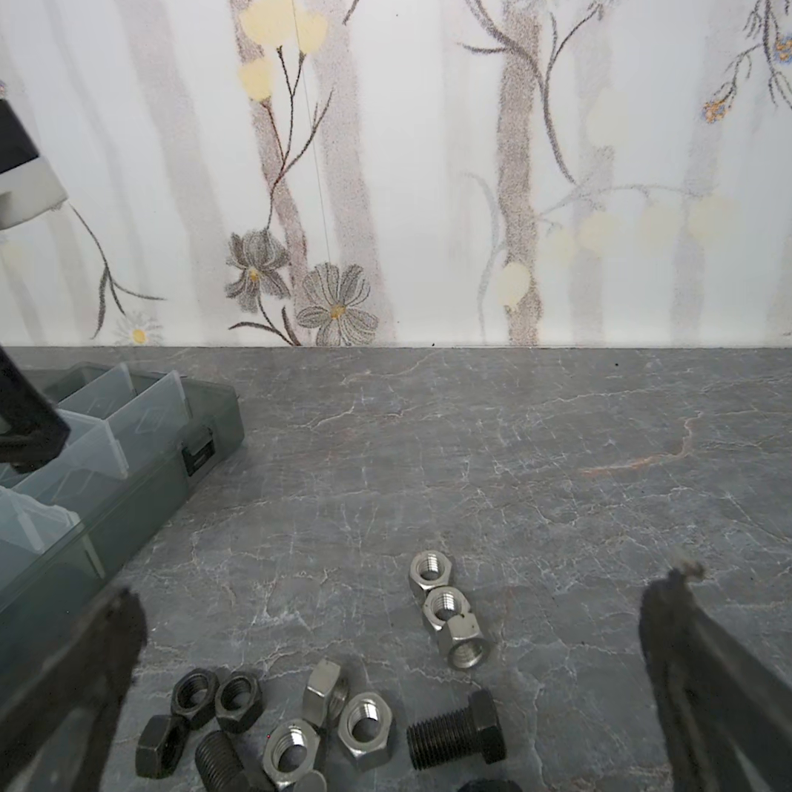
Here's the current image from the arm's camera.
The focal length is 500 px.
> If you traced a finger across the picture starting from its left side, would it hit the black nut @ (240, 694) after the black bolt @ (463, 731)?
No
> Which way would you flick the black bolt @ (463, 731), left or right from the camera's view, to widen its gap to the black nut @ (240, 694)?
Right
